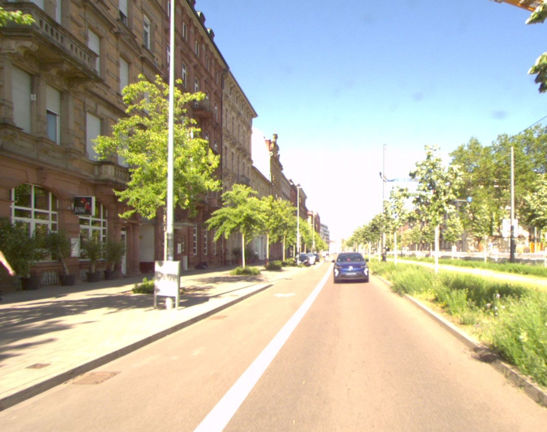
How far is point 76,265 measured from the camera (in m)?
17.2

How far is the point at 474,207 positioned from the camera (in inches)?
2229

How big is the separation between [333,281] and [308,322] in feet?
39.4

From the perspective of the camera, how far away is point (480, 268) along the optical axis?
89.5 ft

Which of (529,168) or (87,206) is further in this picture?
(529,168)

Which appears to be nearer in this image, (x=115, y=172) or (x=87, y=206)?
(x=87, y=206)

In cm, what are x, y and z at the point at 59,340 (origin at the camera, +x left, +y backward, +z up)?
(378, -755, -233)

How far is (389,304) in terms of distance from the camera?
10.9m

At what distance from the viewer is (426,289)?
1160 cm

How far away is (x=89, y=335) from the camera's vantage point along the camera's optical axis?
311 inches

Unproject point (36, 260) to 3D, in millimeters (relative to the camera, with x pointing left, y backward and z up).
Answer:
(7227, -13454, -1502)

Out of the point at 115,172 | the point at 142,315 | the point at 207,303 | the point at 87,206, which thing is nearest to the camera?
the point at 142,315

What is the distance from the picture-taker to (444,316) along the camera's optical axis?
8.14 m

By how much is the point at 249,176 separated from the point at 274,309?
38067 mm

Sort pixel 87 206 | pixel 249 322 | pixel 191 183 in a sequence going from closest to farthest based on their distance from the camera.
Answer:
1. pixel 249 322
2. pixel 191 183
3. pixel 87 206

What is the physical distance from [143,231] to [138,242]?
10.3 feet

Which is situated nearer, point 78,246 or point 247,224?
point 78,246

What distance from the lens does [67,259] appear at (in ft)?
54.5

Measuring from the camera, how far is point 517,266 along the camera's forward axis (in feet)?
72.5

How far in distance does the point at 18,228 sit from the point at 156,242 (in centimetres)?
1156

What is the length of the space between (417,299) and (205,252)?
23.8 m

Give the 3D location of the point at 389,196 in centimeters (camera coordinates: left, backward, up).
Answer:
(-764, -2313, 129)

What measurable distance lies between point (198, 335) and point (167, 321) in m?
1.36
